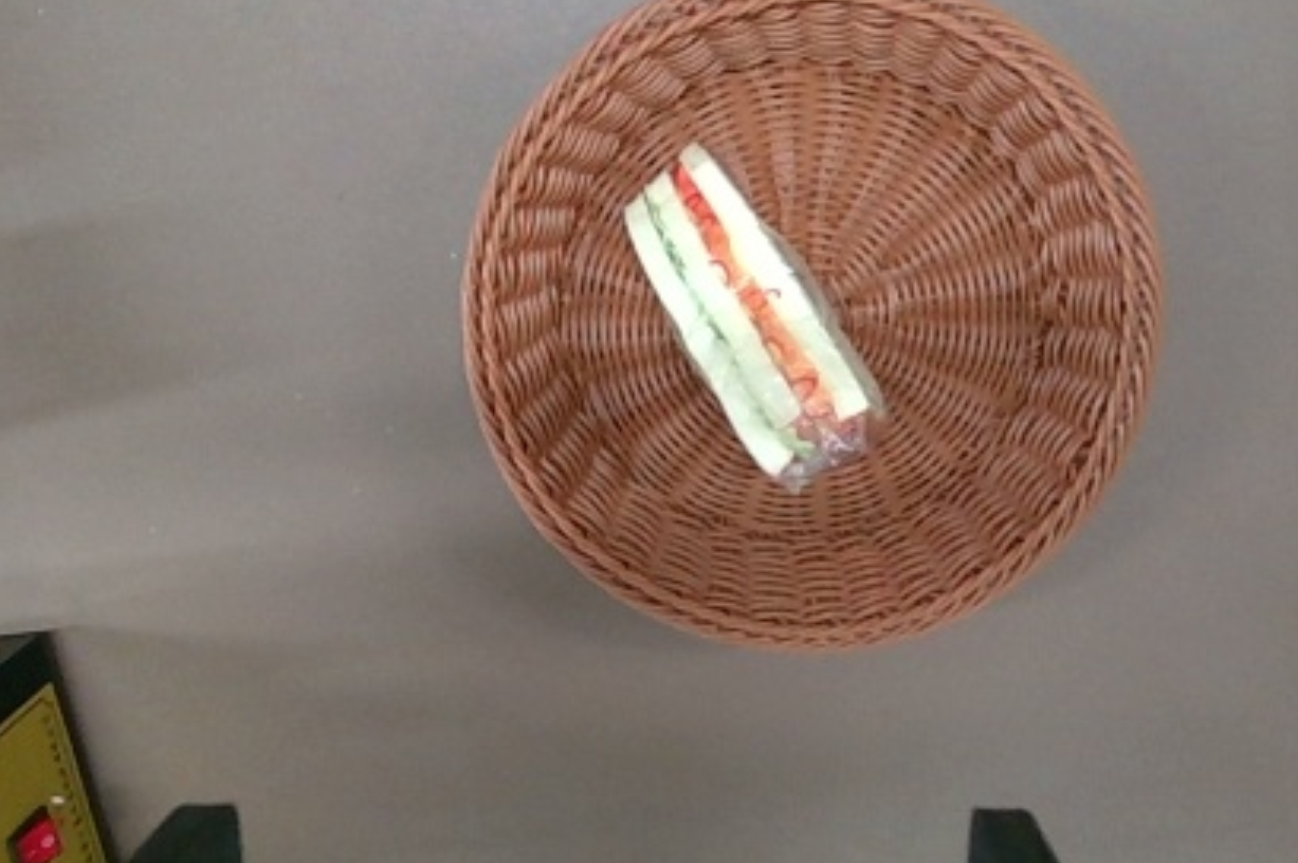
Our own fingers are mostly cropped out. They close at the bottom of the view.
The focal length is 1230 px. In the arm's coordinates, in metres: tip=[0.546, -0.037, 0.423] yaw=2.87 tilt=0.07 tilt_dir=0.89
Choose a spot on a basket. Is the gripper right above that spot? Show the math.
Basket: at (940, 169)
Spot straight below the gripper: (693, 376)
Gap right in the picture ≈ 0.106 m
Gap up in the picture ≈ 0.077 m
Picture right, in the arm's axes = (cos(yaw), sin(yaw)) = (cos(2.87), sin(2.87)) = (-0.963, 0.268)
Picture up, in the arm's axes = (-sin(yaw), cos(yaw)) = (-0.268, -0.963)
Move = gap right · picture right + gap up · picture up = 0.106 · (-0.963, 0.268) + 0.077 · (-0.268, -0.963) = (-0.123, -0.046) m
Goal = tip + move = (0.546, -0.037) + (-0.123, -0.046) = (0.423, -0.083) m
Distance to move = √((-0.123)² + (-0.046)²) = 0.131 m
Lined up (within 0.02 m)? 0.131 ≥ 0.02, so no
